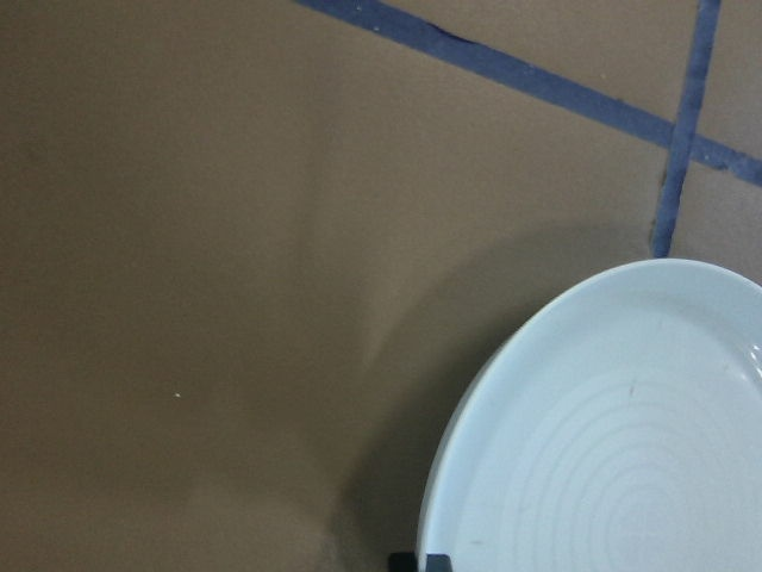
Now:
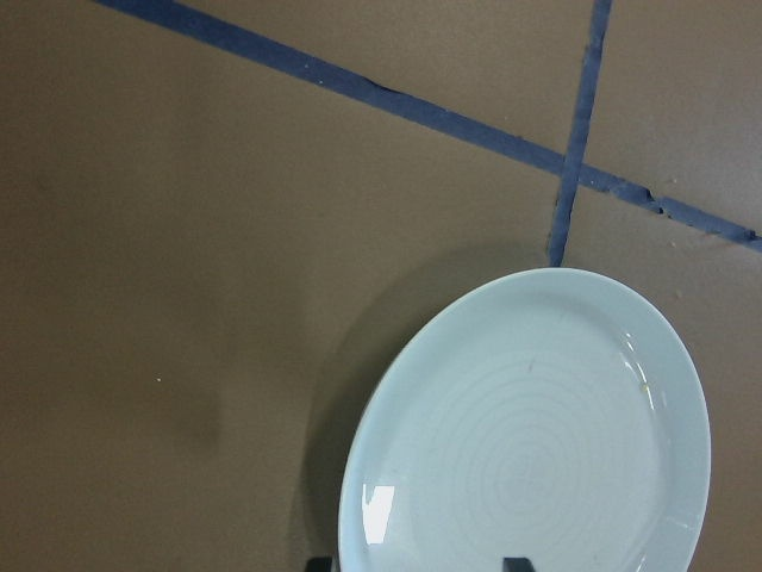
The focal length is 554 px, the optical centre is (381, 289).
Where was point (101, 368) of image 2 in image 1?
[106, 379]
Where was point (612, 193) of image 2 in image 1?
[730, 171]
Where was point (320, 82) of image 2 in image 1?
[376, 29]
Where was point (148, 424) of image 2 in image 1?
[162, 448]
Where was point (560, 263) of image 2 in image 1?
[666, 256]
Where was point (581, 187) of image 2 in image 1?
[693, 163]
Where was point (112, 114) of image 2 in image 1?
[120, 67]
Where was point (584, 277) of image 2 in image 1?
[700, 273]
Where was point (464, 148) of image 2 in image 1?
[552, 112]
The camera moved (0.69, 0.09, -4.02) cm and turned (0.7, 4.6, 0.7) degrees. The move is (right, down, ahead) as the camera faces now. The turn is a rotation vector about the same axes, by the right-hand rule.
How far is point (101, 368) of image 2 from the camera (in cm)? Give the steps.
Same point in image 1: (106, 379)
Lens distortion: small
With the camera's turn undone = (106, 379) rotated by (-0.7, -4.6, -0.7) degrees = (49, 394)
Shift in x = 49 - 101 = -52 px
Pixels from centre = 49 - 381 = -332 px
Depth = (focal length · move right - pixels from centre · move ahead) / shift = (554 · 0.69 - (-332) · (-4.02)) / (-52) = (382.26 - 1334.64) / (-52) = -952.38 / (-52) = 18.3 cm
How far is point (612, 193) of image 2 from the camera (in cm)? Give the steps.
Same point in image 1: (730, 171)
Lens distortion: small
With the camera's turn undone = (730, 171) rotated by (-0.7, -4.6, -0.7) degrees = (669, 179)
Shift in x = 669 - 612 = 57 px
Pixels from centre = 669 - 381 = 288 px
Depth = (focal length · move right - pixels from centre · move ahead) / shift = (554 · 0.69 - 288 · (-4.02)) / 57 = (382.26 - (-1157.76)) / 57 = 1540.02 / 57 = 27.0 cm
